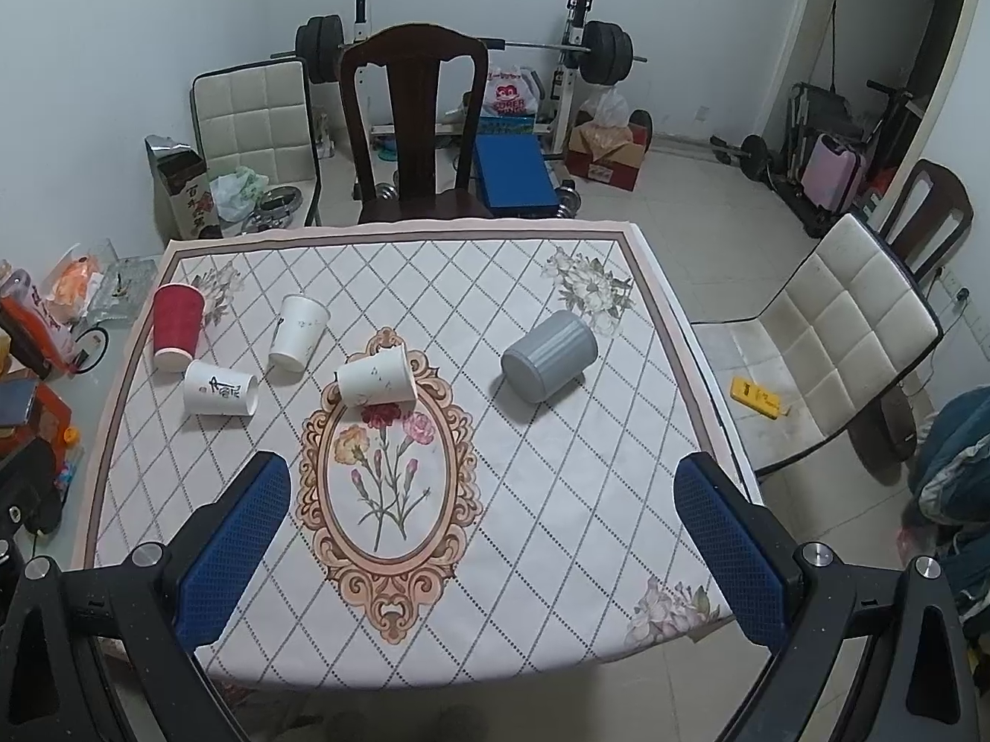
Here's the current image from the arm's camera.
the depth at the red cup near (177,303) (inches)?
21.7 in.
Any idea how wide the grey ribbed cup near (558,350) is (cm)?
7.6 cm.
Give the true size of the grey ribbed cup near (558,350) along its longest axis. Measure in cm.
12.0 cm.
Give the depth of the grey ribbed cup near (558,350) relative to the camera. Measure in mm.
543 mm.
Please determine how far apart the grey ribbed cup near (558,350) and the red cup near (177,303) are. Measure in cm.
52.8 cm.
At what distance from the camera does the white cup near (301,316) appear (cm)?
56.5 cm.
